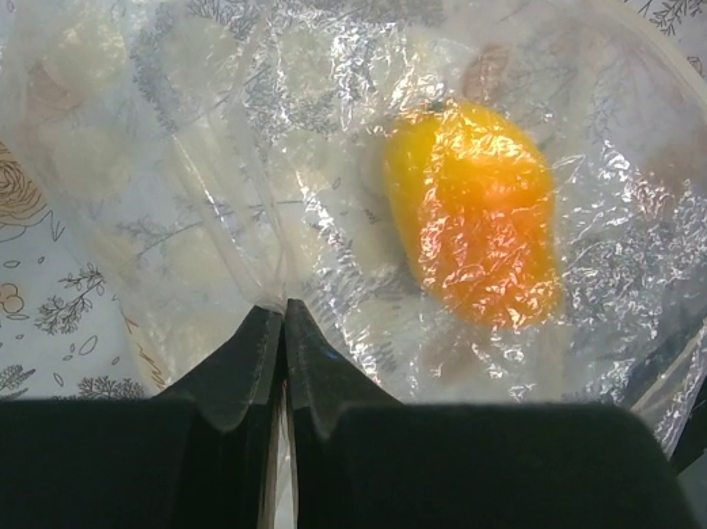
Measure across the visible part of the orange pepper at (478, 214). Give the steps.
Physical span: about 6.6 cm
Edges: (395, 220), (552, 210)
Span in the image = sqrt((552 - 395)^2 + (220 - 210)^2) = 157 px
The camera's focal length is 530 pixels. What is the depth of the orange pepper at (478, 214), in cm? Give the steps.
Distance = focal length * physical span / span in the image = 530 * 6.6 / 157 = 22.3 cm
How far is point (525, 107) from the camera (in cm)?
25.2
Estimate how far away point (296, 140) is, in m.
0.22
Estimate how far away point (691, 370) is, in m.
0.35
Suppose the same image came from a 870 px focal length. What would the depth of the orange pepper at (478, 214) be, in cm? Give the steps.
Distance = focal length * physical span / span in the image = 870 * 6.6 / 157 = 36.6 cm
